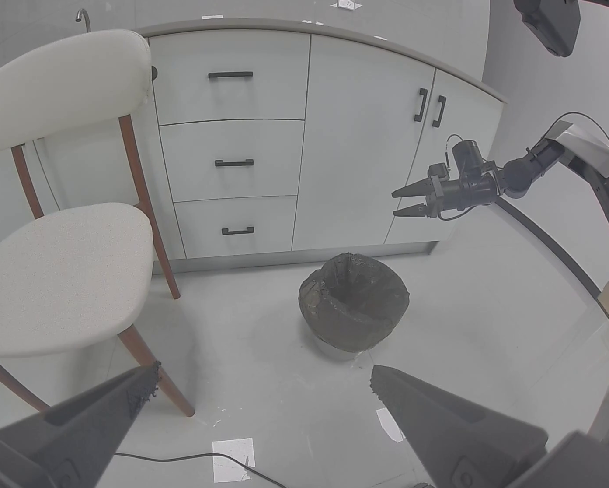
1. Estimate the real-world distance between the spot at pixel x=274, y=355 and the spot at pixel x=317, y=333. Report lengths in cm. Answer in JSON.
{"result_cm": 17.9}
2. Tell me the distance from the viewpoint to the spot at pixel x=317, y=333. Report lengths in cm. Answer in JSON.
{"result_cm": 52.8}
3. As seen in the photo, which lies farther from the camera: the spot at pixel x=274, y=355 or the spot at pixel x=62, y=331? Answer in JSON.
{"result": "spot at pixel x=274, y=355"}
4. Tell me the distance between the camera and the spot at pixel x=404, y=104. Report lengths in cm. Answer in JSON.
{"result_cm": 60.5}
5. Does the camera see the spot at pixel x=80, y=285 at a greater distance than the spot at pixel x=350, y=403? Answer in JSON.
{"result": false}
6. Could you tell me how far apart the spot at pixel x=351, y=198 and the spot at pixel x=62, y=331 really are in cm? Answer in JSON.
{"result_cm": 78.3}
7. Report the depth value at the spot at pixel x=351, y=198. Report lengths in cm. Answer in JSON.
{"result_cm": 76.3}
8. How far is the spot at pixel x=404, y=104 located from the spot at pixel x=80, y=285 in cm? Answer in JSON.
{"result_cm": 85.3}
